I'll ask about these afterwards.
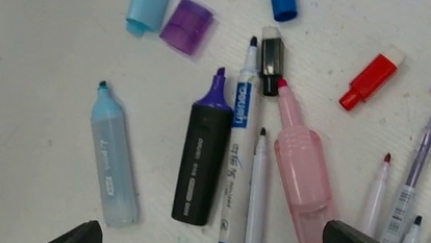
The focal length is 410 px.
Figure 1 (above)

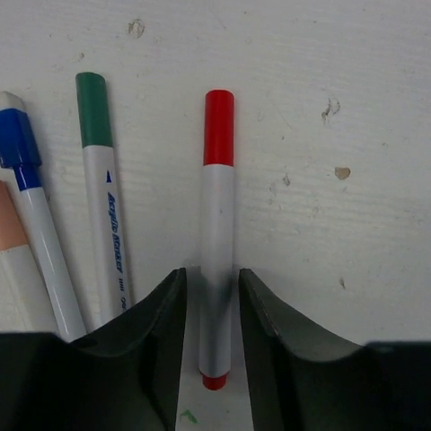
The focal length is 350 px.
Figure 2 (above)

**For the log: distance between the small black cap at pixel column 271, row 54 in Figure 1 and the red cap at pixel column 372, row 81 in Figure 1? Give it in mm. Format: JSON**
{"result_mm": 59}

